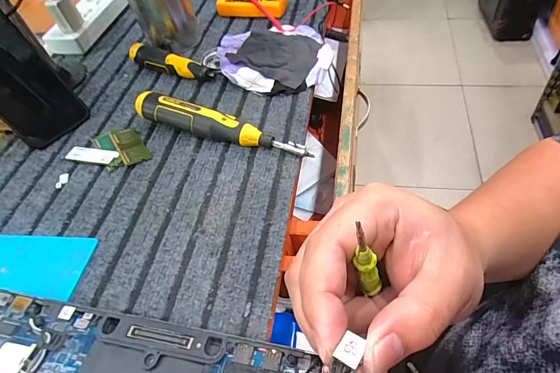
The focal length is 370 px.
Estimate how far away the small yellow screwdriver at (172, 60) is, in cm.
53.7
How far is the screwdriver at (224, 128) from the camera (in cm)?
43.8
